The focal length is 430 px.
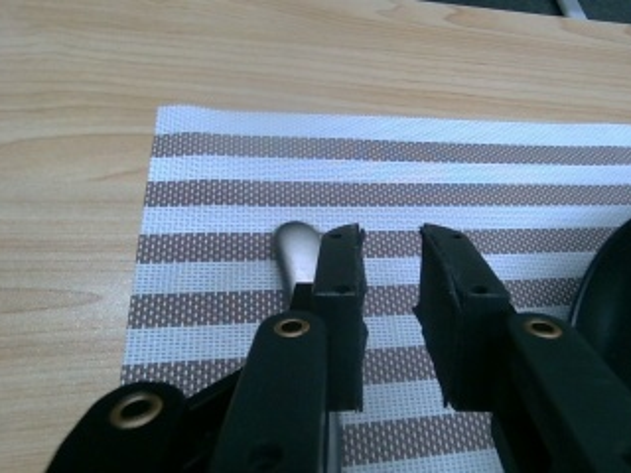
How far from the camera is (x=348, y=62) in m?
0.21

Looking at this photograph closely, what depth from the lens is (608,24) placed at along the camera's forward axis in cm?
25.0

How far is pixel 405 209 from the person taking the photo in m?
0.17

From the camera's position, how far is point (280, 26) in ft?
0.71

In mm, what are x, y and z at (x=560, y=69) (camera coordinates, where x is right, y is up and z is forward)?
(135, 92, 223)

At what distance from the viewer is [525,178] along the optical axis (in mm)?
183

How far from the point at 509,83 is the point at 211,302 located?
182mm

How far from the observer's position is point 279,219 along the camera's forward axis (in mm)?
162

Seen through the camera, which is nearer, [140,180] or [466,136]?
[140,180]

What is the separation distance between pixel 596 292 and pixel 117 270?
157 millimetres

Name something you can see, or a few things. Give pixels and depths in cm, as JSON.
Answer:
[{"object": "silver utensil handle", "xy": [294, 253], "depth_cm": 14.8}, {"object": "striped placemat", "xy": [444, 186], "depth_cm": 17.7}]

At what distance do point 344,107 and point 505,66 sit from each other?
0.10m

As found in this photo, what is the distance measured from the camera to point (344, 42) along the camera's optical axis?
21.5cm

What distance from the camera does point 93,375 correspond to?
0.13 meters

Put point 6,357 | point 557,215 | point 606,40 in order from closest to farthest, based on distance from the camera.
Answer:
point 6,357 < point 557,215 < point 606,40

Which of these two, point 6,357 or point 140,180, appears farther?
point 140,180

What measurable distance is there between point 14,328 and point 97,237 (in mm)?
36

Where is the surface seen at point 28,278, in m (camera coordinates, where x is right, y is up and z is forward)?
(-0.091, -0.014, 0.144)
